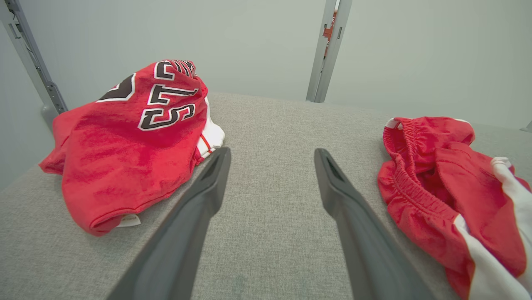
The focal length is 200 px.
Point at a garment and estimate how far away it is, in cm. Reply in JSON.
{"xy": [135, 138], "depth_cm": 21.1}
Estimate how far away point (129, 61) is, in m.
0.697
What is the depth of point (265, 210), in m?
0.205
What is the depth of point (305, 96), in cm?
76.1
